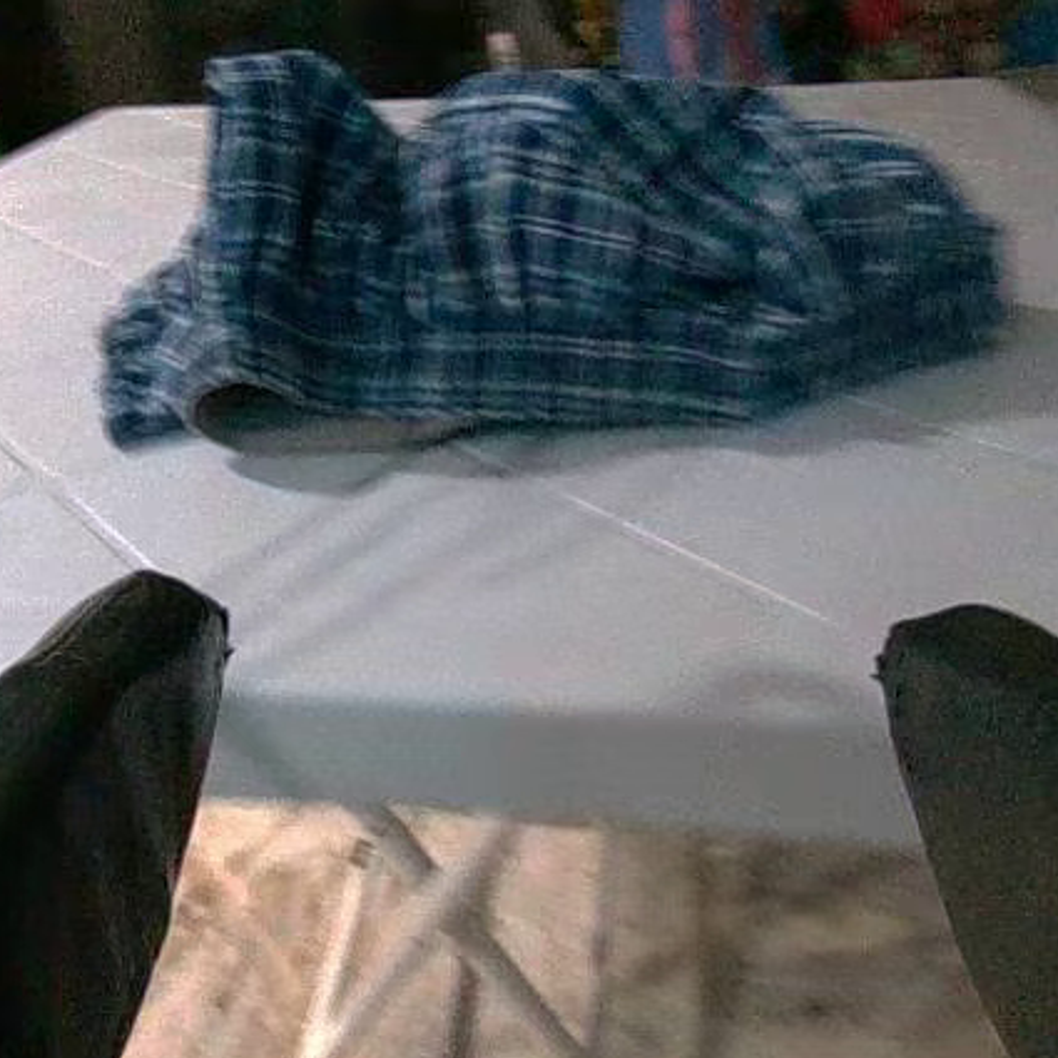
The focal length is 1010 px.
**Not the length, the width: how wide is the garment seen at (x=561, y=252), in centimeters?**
The garment seen at (x=561, y=252): about 10.6cm.

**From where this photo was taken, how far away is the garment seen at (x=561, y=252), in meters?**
0.291m from the camera.

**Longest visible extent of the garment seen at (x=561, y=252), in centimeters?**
It's about 24.8cm long.

